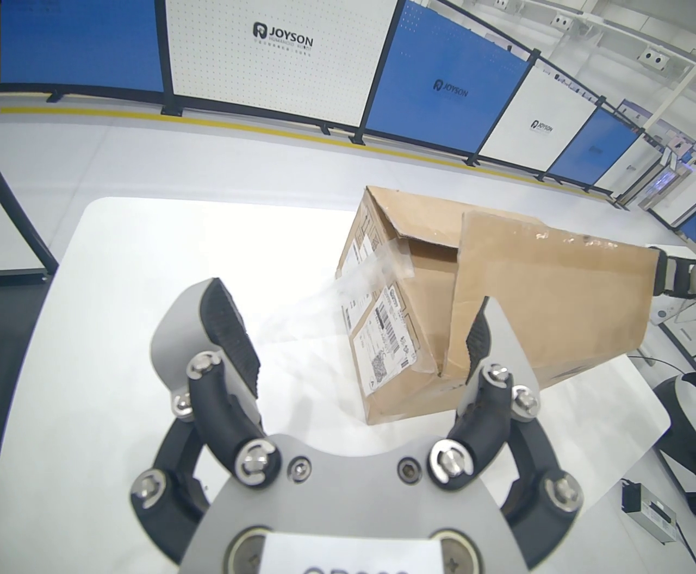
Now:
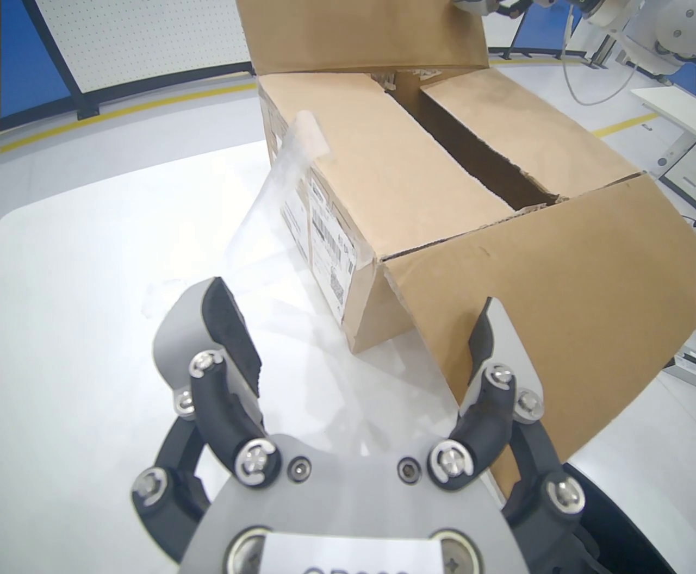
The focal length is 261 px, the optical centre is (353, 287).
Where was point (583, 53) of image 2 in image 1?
[609, 192]
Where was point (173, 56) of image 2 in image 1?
[262, 94]
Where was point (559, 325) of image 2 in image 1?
hidden
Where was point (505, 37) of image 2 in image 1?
[543, 162]
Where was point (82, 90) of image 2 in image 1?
[175, 92]
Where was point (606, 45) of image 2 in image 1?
[633, 189]
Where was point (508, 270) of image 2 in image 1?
hidden
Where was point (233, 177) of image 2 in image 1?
[302, 233]
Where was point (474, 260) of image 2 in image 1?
hidden
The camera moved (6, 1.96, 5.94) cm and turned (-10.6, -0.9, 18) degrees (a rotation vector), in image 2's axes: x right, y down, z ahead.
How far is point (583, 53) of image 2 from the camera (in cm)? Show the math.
Same point in image 1: (609, 192)
Lens distortion: too large to triangulate
Depth ≈ 369.6 cm
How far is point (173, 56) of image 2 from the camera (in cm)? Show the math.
Same point in image 1: (262, 94)
Lens distortion: too large to triangulate
Depth ≈ 161.8 cm
